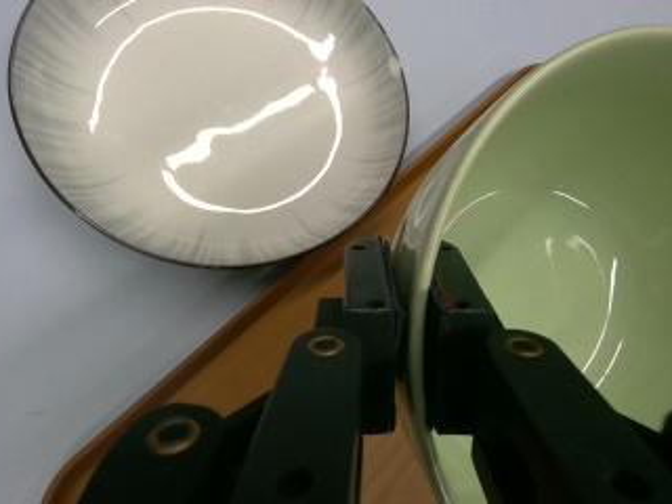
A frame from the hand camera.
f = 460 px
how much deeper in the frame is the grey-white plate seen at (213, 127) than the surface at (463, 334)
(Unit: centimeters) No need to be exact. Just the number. 21
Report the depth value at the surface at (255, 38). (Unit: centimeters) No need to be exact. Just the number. 32
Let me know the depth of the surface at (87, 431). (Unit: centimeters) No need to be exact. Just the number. 23
